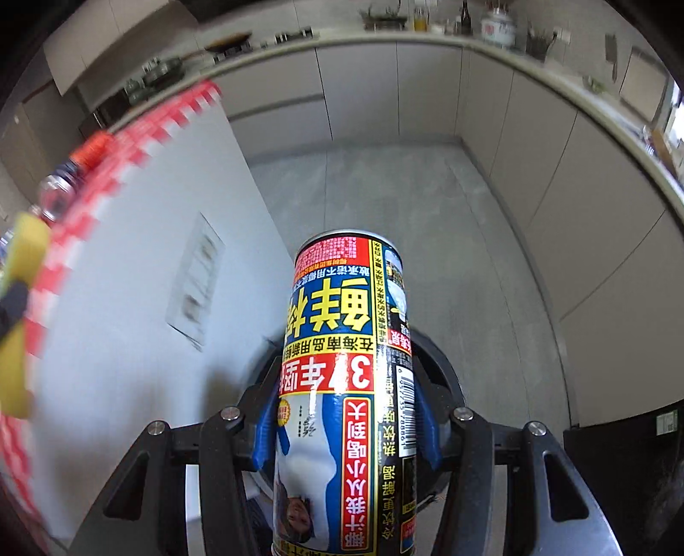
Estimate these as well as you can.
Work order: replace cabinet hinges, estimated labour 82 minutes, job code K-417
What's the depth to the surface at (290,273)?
Roughly 85.0 cm.
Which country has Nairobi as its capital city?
Kenya
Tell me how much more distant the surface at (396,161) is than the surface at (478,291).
Around 45.8 cm deeper.
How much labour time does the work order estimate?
82 minutes
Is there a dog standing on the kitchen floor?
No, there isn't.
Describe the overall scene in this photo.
A black gripper holds a tall, colourful can with Chinese writing in a kitchen with a grey tiled floor. Pale cabinets and a counter with cookware run around the room. On the left is a white-sided surface with a red and white checked edge.
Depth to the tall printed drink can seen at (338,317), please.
9.6 cm, roughly.
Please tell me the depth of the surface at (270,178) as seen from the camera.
It's roughly 153.6 cm from the lens.
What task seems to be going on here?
Moving a drink can with a gripper
